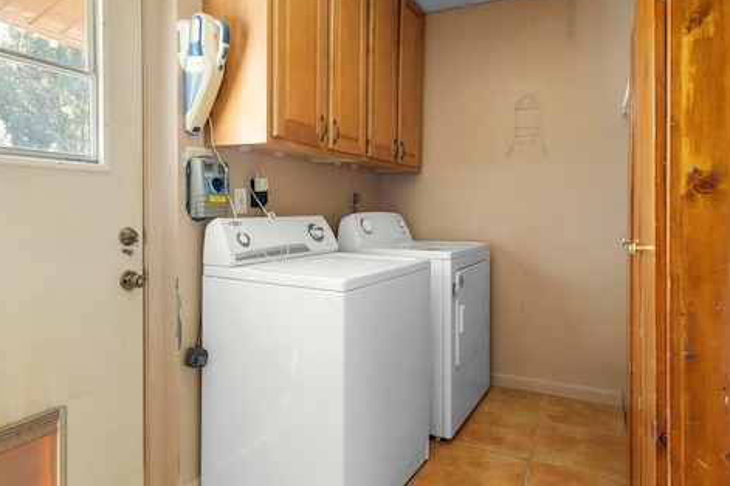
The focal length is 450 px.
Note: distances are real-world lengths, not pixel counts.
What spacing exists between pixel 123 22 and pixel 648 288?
1.76 m

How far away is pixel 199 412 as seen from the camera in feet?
5.84

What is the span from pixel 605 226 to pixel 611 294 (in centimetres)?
39

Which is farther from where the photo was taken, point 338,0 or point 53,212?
point 338,0

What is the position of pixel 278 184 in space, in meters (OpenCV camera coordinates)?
(-0.41, -0.28, 2.15)

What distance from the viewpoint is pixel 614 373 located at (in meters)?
2.49

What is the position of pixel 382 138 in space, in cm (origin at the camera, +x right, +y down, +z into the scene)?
(10, -57, 240)

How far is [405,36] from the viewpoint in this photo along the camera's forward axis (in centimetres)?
260

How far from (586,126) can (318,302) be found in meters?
1.95

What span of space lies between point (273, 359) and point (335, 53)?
1320 mm

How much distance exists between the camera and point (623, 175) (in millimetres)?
2395

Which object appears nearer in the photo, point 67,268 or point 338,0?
point 67,268

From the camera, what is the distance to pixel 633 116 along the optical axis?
145cm

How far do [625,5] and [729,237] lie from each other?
2194mm

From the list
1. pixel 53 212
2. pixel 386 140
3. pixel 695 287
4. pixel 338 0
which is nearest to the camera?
pixel 695 287

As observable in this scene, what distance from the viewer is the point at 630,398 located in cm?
165

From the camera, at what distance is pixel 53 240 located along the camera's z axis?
54.8 inches

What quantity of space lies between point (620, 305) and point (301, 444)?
1.92 metres

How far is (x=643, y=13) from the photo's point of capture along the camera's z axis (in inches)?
40.2

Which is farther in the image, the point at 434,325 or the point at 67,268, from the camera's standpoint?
the point at 434,325

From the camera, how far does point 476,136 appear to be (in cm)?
277

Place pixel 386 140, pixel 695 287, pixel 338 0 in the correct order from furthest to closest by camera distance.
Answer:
pixel 386 140 → pixel 338 0 → pixel 695 287

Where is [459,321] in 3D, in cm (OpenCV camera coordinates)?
(47, 38, 217)
